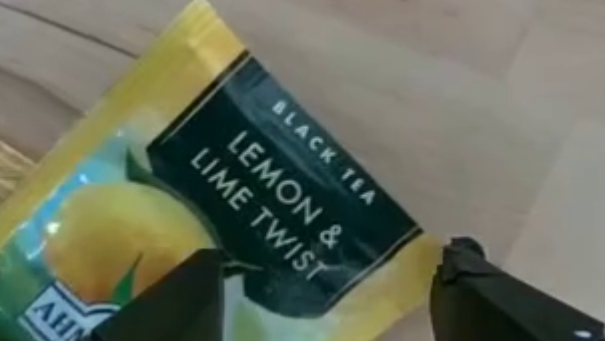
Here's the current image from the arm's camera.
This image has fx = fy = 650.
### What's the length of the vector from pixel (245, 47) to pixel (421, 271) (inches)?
2.0

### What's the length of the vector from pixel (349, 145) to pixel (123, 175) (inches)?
1.6

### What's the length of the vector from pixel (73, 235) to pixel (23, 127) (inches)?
1.0

